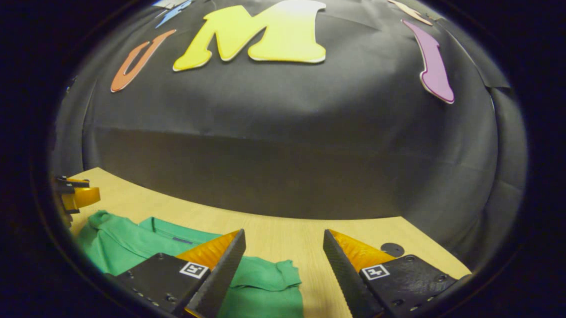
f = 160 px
The distance between the camera and the surface at <185, 123> comes out to 27 cm.
The distance from the camera to the surface at <248, 48> is 25 cm.
distance from the surface at <354, 87> to the surface at <185, 123> is roughly 32 cm
The distance from the camera to the surface at <395, 75> is 22 cm.
